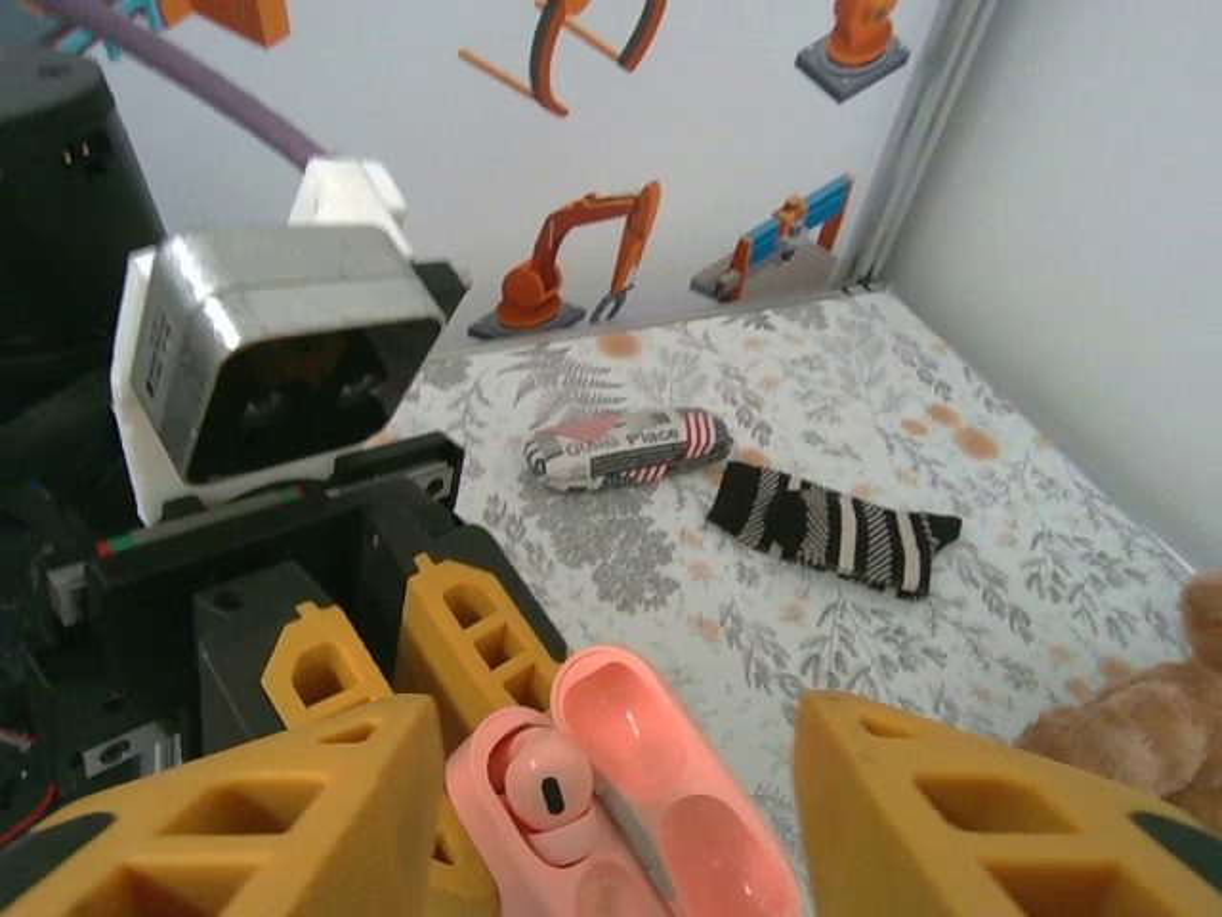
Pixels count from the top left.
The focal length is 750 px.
Input: Camera distance of the case at (659,812)?
Output: 13.3 cm
Input: Let me know the length of the printed pouch at (627,444).
Output: 16.0 cm
Input: Give an estimate of the distance between the striped sock at (829,520) and the printed pouch at (627,444).
Output: 16.2 cm
Input: What's the z-distance of the printed pouch at (627,444) from the camera?
Output: 56.6 cm
